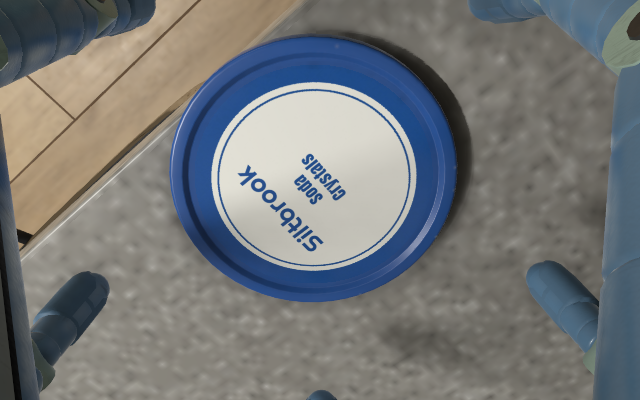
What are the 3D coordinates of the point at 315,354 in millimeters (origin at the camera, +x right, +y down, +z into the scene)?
(-2, 73, 247)

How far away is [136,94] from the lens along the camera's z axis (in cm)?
110.3

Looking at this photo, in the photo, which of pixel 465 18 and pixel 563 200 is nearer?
pixel 465 18

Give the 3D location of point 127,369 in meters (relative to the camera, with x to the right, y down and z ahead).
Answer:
(-0.091, 0.080, 0.248)

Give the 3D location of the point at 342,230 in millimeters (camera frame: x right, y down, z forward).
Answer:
(9, 12, 210)

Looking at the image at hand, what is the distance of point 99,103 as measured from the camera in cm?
110.9

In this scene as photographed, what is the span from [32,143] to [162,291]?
1.083 m

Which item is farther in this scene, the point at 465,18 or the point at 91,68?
the point at 91,68

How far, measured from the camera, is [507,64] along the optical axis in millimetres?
191

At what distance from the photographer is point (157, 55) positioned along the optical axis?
1.070 meters

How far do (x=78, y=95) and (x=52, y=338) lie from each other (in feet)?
3.507

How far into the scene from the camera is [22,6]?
80 mm

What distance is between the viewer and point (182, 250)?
0.221 metres

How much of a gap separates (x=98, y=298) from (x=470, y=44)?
157 millimetres

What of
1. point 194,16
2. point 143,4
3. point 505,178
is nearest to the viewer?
point 143,4

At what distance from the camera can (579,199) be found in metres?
0.216

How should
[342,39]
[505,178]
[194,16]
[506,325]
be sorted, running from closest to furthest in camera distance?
[342,39]
[505,178]
[506,325]
[194,16]

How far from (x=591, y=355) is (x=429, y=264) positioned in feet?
0.274

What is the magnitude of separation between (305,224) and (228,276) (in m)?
0.040

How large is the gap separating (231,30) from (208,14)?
0.174 feet

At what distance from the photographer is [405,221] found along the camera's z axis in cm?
20.9

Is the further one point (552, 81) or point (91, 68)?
point (91, 68)

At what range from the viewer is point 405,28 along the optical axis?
0.185 metres
